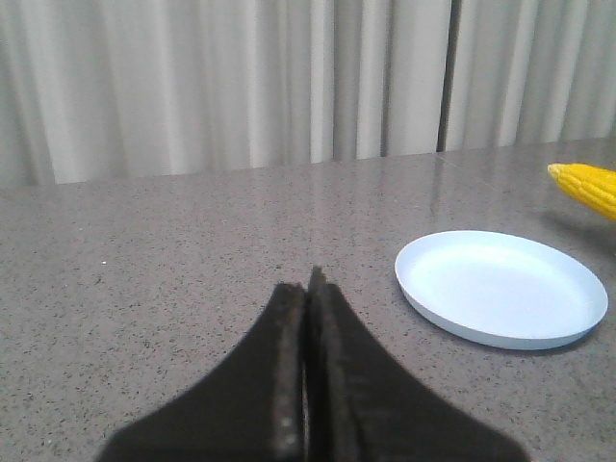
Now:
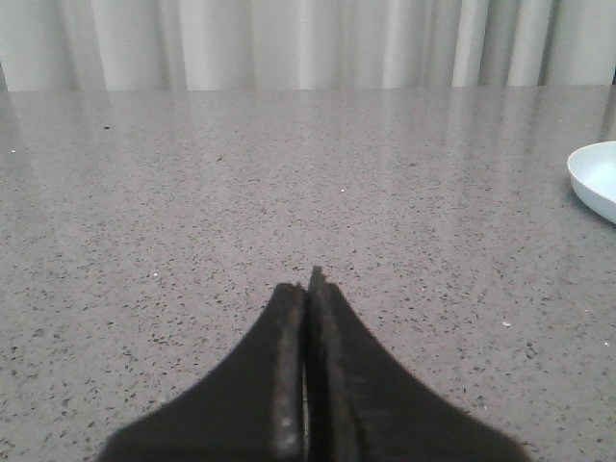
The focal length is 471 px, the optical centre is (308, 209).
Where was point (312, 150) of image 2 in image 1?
[188, 259]
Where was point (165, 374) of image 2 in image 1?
out of view
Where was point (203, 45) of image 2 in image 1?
[69, 142]
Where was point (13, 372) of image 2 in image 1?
out of view
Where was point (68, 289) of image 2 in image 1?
out of view
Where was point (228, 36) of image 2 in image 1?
[95, 131]
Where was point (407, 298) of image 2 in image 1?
hidden
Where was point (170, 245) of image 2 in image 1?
[61, 403]
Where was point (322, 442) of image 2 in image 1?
on the gripper
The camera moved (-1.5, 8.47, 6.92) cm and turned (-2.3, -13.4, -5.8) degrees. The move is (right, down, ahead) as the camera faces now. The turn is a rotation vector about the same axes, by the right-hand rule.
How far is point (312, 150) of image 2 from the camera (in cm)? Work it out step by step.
Same point in image 1: (188, 259)
Lens distortion: small
Corrected for the turn = (188, 259) rotated by (2.3, 13.4, 5.8) degrees = (297, 232)
Parallax in y = 232 - 150 = 82 px
Pixels from centre = 232 - 209 = 23 px
Depth = (focal length × move down - pixels from centre × move ahead) / parallax = (471 × 8.47 - 23 × 6.92) / 82 = (3989.37 - 159.16) / 82 = 3830.21 / 82 = 46.7 cm
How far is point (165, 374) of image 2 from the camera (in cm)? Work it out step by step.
Same point in image 1: out of view, so can't triangulate
Estimated depth ≈ 20.5 cm
